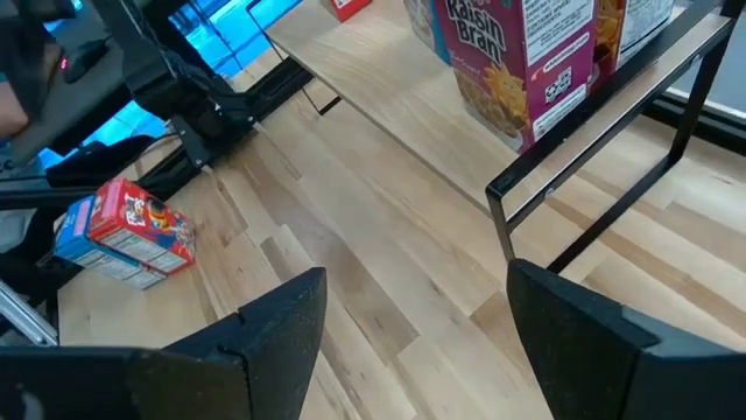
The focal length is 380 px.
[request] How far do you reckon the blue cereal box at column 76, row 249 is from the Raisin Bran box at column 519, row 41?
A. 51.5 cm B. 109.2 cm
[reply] A.
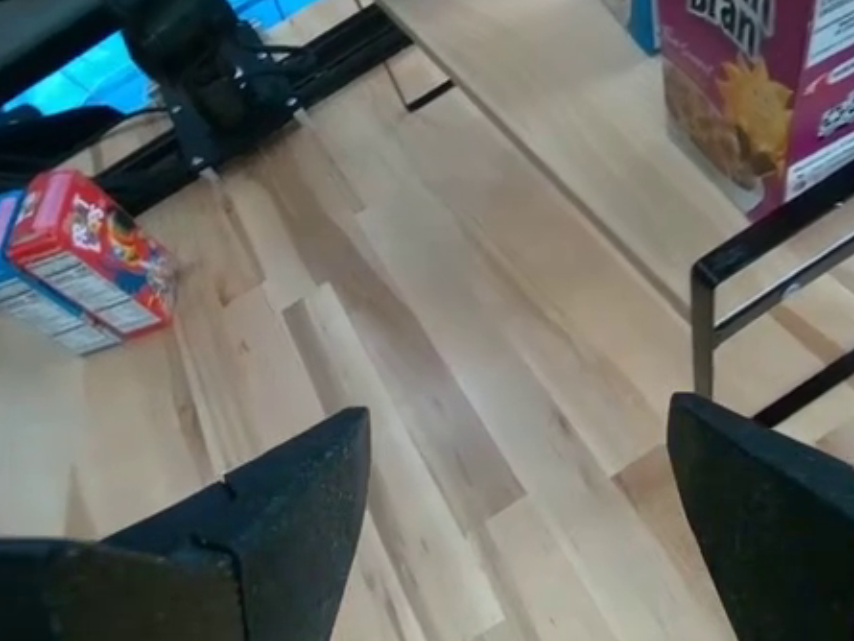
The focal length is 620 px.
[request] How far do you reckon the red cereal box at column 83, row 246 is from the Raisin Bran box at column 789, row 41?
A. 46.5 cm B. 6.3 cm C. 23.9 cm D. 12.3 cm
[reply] A.
